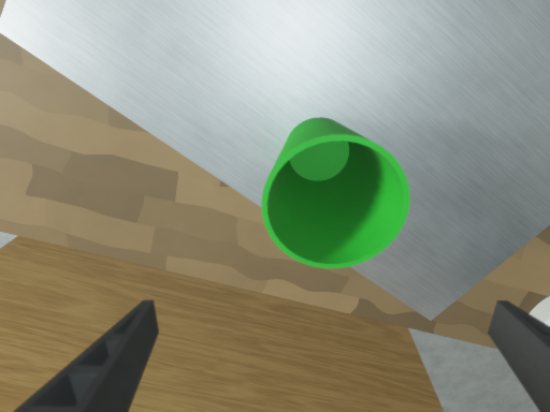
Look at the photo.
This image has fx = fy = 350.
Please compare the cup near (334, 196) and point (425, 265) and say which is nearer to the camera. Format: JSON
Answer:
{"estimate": "cup near (334, 196)"}
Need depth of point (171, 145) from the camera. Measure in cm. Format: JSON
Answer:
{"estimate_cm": 27.4}
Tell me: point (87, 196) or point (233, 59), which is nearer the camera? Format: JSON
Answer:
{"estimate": "point (233, 59)"}
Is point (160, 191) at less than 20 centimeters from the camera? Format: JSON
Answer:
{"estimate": false}
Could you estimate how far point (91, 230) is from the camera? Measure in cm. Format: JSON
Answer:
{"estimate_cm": 30.9}
